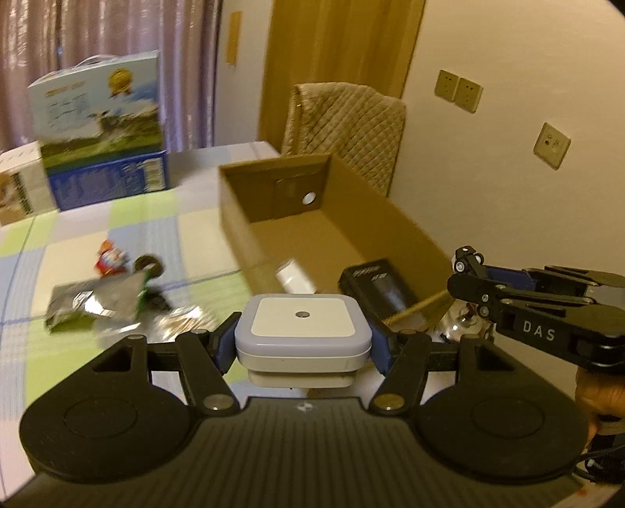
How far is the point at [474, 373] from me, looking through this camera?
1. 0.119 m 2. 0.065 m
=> 2. 0.065 m
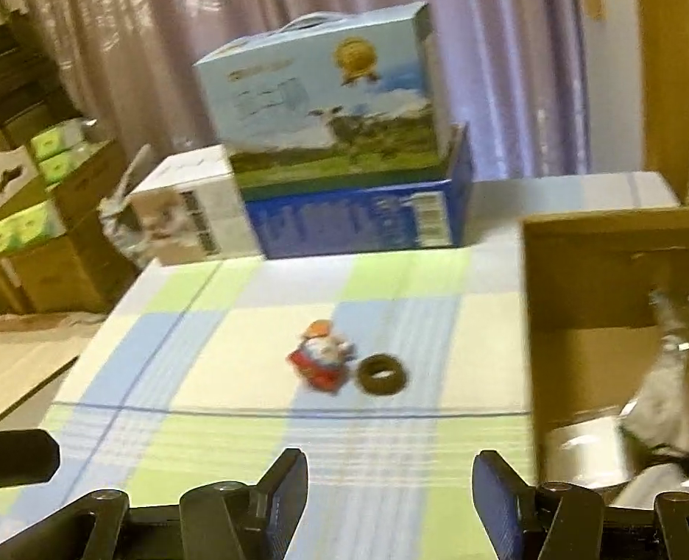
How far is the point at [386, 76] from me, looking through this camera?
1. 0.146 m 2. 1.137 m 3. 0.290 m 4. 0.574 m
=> 4. 0.574 m
